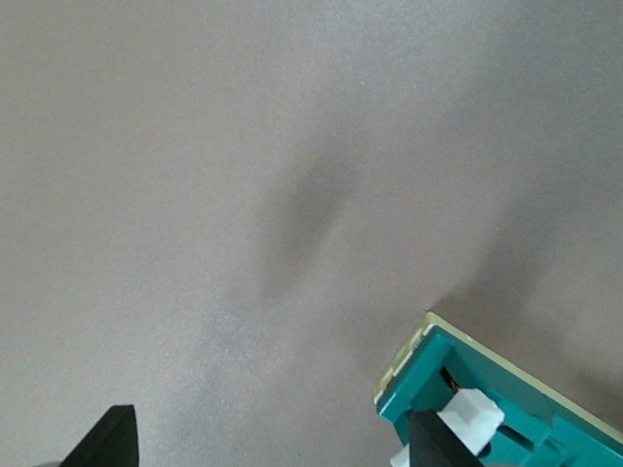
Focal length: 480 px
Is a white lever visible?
yes
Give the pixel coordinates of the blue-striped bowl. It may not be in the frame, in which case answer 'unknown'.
unknown
